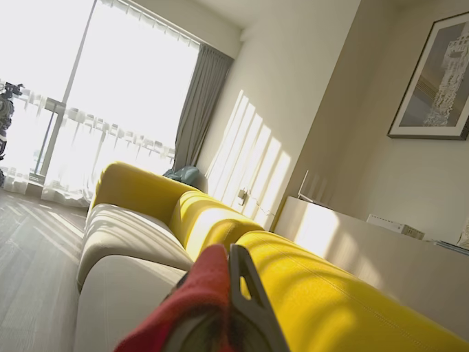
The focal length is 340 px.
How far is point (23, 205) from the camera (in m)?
3.064
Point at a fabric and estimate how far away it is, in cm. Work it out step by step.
Location: (213, 62)
Endpoints: (175, 169), (218, 51)
Span in pixels = sqrt((218 - 175)^2 + (169 - 51)^2) = 126 px
True span ≈ 140.1 cm
Distance = focal length * true span / span in pixels = 340 * 140.1 / 126 = 378.0 cm
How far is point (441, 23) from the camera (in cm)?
185.0
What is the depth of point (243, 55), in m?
3.662
